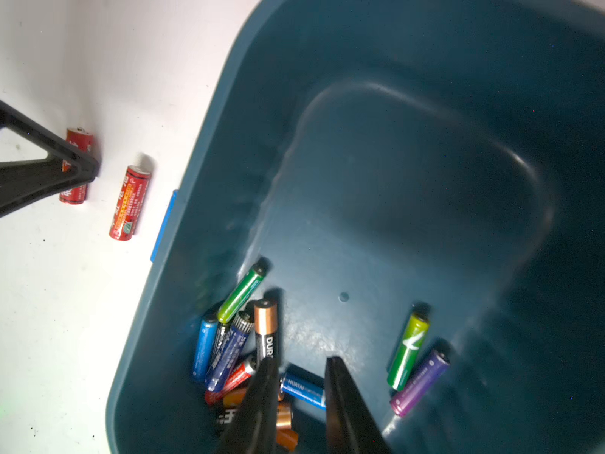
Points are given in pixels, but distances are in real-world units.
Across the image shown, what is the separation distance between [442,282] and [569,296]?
4.9cm

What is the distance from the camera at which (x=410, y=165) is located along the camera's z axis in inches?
5.45

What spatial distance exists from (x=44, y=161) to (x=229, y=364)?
0.522ft

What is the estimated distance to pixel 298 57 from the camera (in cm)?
10.9

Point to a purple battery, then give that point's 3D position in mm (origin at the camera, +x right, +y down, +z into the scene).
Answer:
[420,383], at (67, 83, 149)

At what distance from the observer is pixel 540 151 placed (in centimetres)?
12.3

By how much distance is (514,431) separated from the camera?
4.28 inches

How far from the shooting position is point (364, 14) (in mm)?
91

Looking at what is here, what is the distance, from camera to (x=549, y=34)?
7.2cm

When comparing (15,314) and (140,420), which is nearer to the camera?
(140,420)

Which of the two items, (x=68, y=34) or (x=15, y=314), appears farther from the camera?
(x=15, y=314)

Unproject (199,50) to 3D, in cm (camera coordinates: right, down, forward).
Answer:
(-6.1, -9.7, 14.7)

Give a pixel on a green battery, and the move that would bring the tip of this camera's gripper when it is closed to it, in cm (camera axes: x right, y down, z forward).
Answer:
[407, 349], offset (6.2, 1.4, 5.1)

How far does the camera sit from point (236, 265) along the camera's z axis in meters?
0.162

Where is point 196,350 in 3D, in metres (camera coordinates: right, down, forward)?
(-0.070, 0.076, 0.166)

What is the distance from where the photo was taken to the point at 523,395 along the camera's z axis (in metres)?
0.111

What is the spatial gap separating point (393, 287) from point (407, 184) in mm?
55

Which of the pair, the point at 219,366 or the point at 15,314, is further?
the point at 15,314

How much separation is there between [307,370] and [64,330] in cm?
20.2
